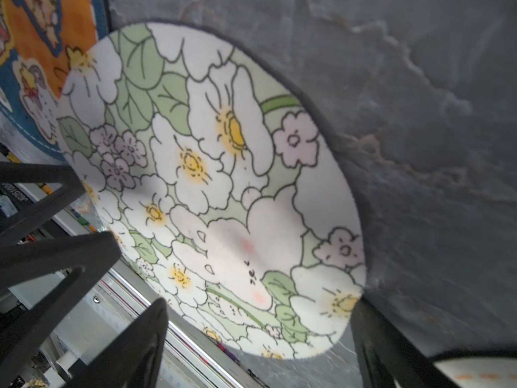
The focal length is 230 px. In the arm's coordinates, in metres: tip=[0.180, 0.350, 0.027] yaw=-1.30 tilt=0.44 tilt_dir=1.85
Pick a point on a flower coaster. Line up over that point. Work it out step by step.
Flower coaster: at (213, 184)
Where the gripper would land: (271, 286)
Error right in the picture ≈ -0.028 m
Error up in the picture ≈ 0.045 m
Picture right, in the arm's axes = (cos(yaw), sin(yaw)) = (cos(-1.30), sin(-1.30)) = (0.267, -0.964)
Picture up, in the arm's axes = (-sin(yaw), cos(yaw)) = (0.964, 0.267)
Move = error right · picture right + error up · picture up = -0.028 · (0.267, -0.964) + 0.045 · (0.964, 0.267) = (0.036, 0.039) m
Goal = tip + move = (0.180, 0.350) + (0.036, 0.039) = (0.216, 0.389) m
Distance to move = √(0.036² + 0.039²) = 0.053 m
Already lined up (within 0.02 m)? 0.053 ≥ 0.02, so no
